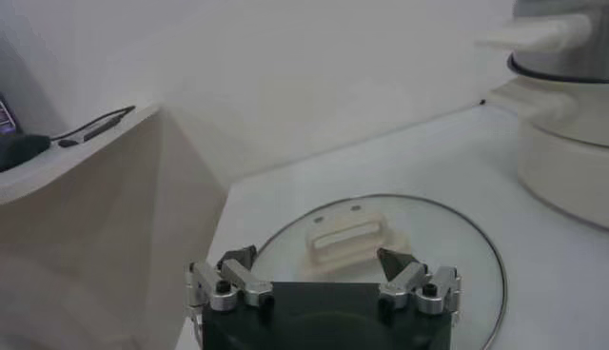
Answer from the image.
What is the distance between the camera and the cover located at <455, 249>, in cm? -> 32.9 centimetres.
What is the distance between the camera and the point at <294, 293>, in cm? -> 15.5 centimetres.
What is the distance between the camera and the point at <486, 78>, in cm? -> 59.6 centimetres.
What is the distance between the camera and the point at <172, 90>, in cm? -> 57.4 centimetres.
